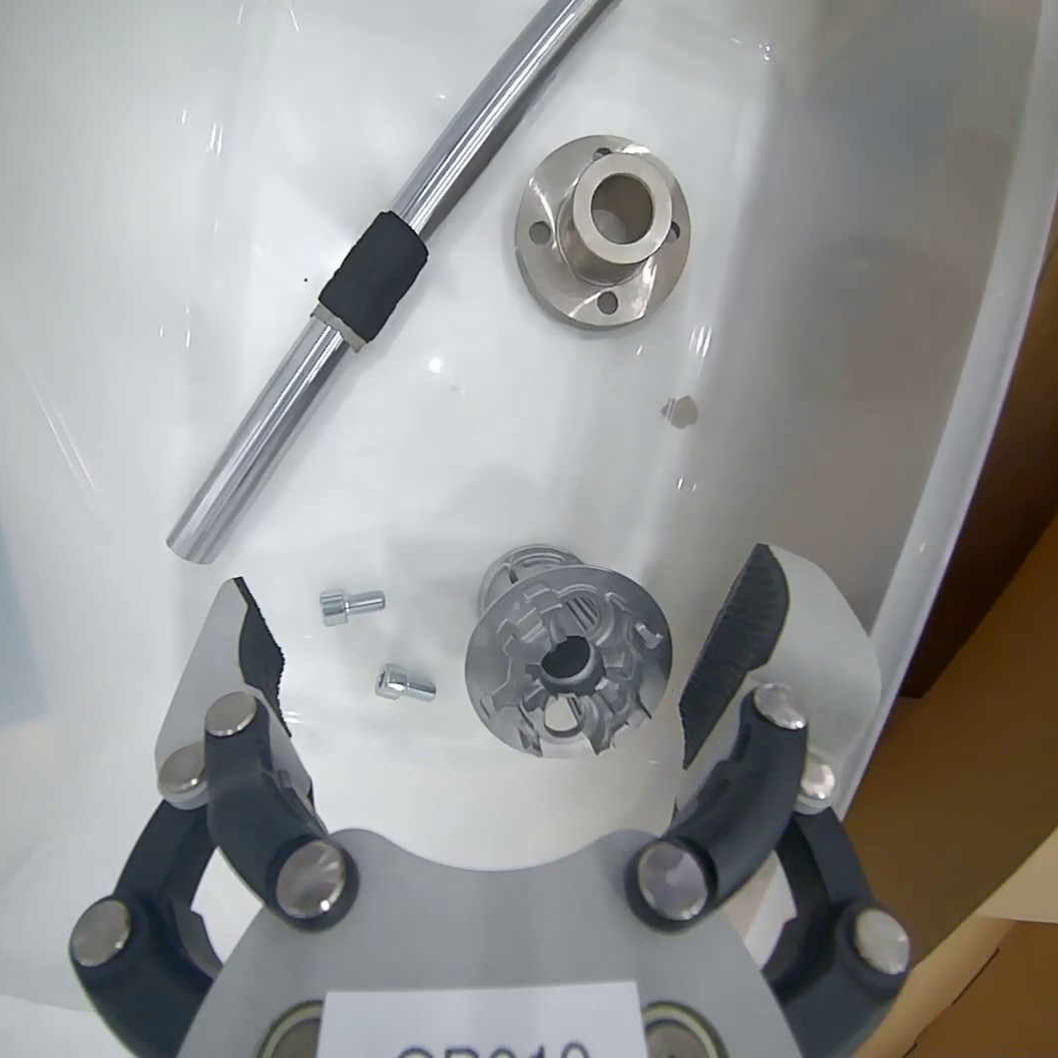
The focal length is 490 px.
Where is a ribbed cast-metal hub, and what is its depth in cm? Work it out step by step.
Position in the image: (529, 651)
Endpoints: (475, 627), (661, 696)
Apparent size = sqrt((661 - 475)**2 + (696 - 627)**2) = 198 px
Real size ~ 4.8 cm
Distance = focal length * real size / apparent size = 490 * 4.8 / 198 = 11.9 cm
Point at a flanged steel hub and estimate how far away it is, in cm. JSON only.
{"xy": [577, 250], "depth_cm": 14.6}
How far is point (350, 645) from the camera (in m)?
0.185
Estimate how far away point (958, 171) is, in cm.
8.6
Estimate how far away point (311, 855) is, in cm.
5.7
